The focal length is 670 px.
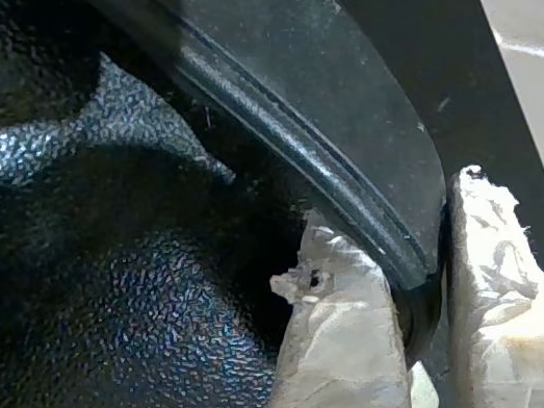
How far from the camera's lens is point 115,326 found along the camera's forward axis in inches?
4.89

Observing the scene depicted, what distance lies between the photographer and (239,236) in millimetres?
131

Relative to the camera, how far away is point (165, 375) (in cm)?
12.9

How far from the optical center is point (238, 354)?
0.442ft

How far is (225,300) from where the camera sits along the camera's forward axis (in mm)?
131

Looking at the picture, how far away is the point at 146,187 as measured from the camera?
0.398 feet

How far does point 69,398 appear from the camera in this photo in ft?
0.402

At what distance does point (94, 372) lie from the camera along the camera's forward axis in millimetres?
124
